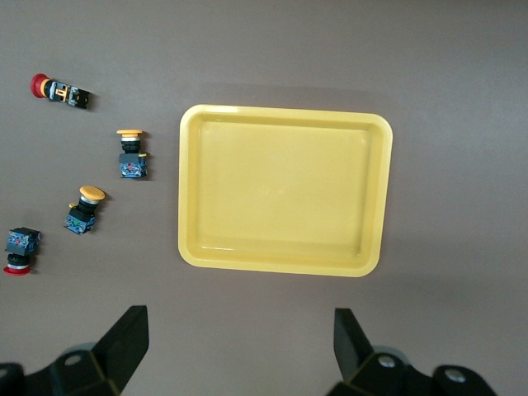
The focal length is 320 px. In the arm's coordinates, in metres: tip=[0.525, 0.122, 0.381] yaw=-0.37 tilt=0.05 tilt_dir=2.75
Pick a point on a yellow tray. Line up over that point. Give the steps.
Yellow tray: pixel (283, 186)
Spot straight below the gripper: (269, 208)
Offset right in the image: about 0.024 m
Offset up in the image: about 0.038 m
Image right, in the arm's axes = (cos(yaw), sin(yaw)) = (cos(-0.37), sin(-0.37)) = (0.932, -0.362)
Image up, in the arm's axes = (-sin(yaw), cos(yaw)) = (0.362, 0.932)
Move = offset right * image right + offset up * image up = 0.024 * (0.932, -0.362) + 0.038 * (0.362, 0.932) = (0.036, 0.027) m
New position = tip + move = (0.525, 0.122) + (0.036, 0.027) = (0.561, 0.149) m
Distance to move = sqrt(0.036^2 + 0.027^2) = 0.045 m
Lined up already (within 0.02 m)? 0.045 >= 0.02, so no
